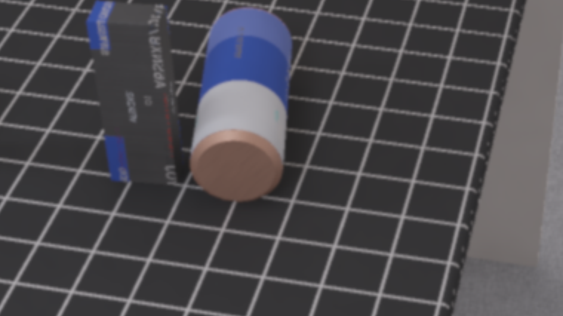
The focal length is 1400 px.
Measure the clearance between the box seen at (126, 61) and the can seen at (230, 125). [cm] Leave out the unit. 0.9
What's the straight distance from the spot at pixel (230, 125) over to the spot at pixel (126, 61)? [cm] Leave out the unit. 6.7
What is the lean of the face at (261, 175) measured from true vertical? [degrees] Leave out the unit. 0
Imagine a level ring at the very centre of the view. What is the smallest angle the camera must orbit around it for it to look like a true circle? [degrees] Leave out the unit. 51
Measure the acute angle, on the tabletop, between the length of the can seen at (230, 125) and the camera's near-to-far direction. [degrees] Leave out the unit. 5
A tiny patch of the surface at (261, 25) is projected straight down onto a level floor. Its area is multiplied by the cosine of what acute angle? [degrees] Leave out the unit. 21
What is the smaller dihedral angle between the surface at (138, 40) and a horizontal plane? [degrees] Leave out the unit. 90
